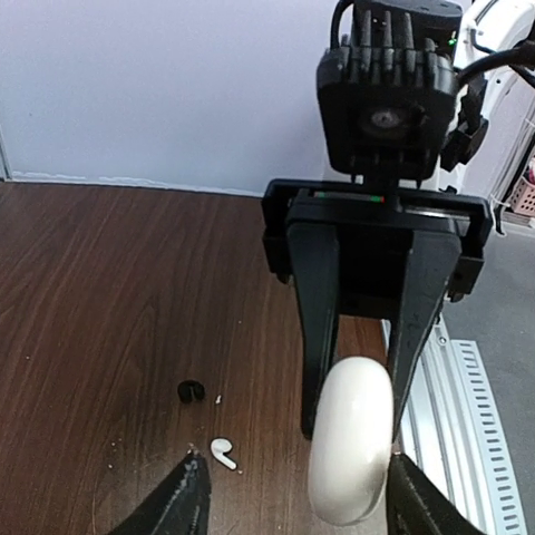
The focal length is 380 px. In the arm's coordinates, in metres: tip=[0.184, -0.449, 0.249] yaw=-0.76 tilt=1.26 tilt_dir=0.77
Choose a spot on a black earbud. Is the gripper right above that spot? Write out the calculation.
Black earbud: at (191, 390)
Where the gripper would land: below the image
Error right in the image ≈ -0.080 m
Error up in the image ≈ 0.149 m
Image right, in the arm's axes = (cos(yaw), sin(yaw)) = (cos(-0.76), sin(-0.76)) = (0.725, -0.689)
Image up, in the arm's axes = (-sin(yaw), cos(yaw)) = (0.689, 0.725)
Move = error right * image right + error up * image up = -0.080 * (0.725, -0.689) + 0.149 * (0.689, 0.725) = (0.045, 0.163) m
New position = tip + move = (0.184, -0.449) + (0.045, 0.163) = (0.229, -0.286) m
Distance to move = sqrt(0.045^2 + 0.163^2) = 0.169 m
Lined up (within 0.02 m)? 0.169 >= 0.02, so no
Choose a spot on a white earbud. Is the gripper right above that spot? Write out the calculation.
White earbud: at (221, 446)
Where the gripper would land: below the image
Error right in the image ≈ -0.044 m
Error up in the image ≈ 0.094 m
Image right, in the arm's axes = (cos(yaw), sin(yaw)) = (cos(-0.76), sin(-0.76)) = (0.725, -0.689)
Image up, in the arm's axes = (-sin(yaw), cos(yaw)) = (0.689, 0.725)
Move = error right * image right + error up * image up = -0.044 * (0.725, -0.689) + 0.094 * (0.689, 0.725) = (0.033, 0.098) m
New position = tip + move = (0.184, -0.449) + (0.033, 0.098) = (0.217, -0.351) m
Distance to move = sqrt(0.033^2 + 0.098^2) = 0.103 m
Lined up (within 0.02 m)? 0.103 >= 0.02, so no
